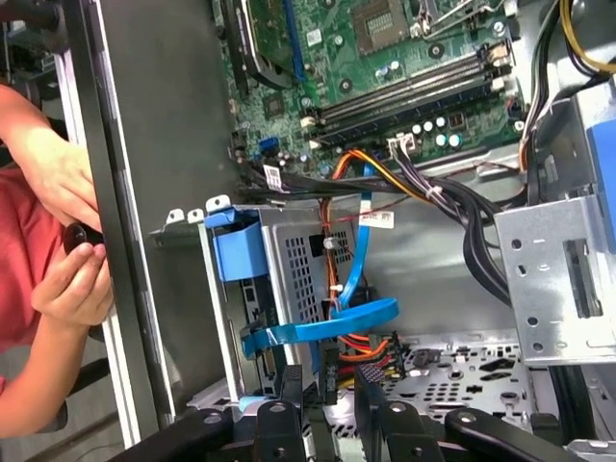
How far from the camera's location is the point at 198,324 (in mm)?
287

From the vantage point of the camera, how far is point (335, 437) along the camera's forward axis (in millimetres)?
183

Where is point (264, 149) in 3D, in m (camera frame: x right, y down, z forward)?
(-0.039, -0.080, 0.359)

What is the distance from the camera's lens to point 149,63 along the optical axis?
281 mm

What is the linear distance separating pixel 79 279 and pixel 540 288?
0.466 metres

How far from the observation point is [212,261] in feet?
0.740

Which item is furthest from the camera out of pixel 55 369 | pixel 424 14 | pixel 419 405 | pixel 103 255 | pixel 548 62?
pixel 55 369

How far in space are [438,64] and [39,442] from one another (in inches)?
79.02

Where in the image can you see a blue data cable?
(338, 322)

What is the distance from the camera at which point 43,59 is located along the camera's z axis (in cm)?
167.7

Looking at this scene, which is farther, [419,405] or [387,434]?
[419,405]

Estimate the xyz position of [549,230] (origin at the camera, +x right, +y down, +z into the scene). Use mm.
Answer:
(91, -2, 142)

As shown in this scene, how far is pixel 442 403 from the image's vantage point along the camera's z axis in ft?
0.715

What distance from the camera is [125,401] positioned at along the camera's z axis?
20.07 inches

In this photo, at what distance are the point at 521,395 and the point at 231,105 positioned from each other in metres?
0.335

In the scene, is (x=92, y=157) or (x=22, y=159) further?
(x=22, y=159)

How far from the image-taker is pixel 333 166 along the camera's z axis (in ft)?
1.097

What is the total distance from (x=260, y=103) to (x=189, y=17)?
98mm
